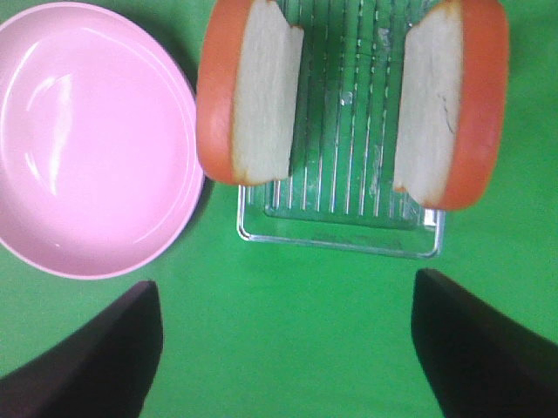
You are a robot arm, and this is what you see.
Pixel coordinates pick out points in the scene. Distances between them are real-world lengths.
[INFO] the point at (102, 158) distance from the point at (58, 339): 0.171 m
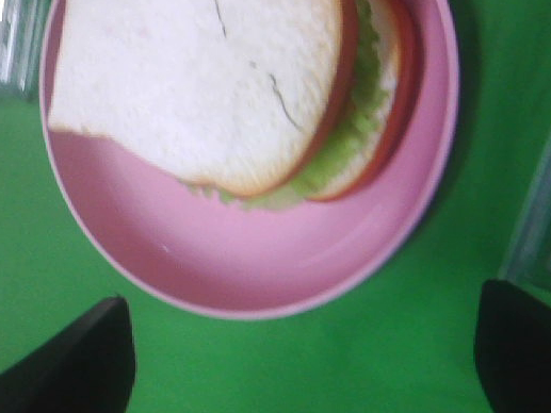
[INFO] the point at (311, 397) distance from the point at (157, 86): 0.170 m
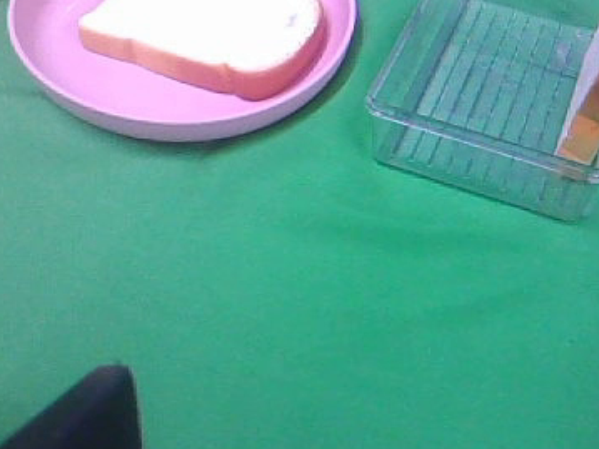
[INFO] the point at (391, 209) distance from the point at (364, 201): 0.015 m
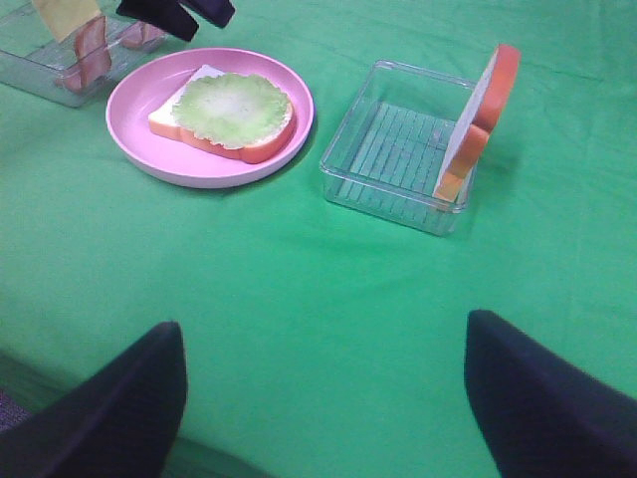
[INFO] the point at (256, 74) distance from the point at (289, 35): 0.123 m
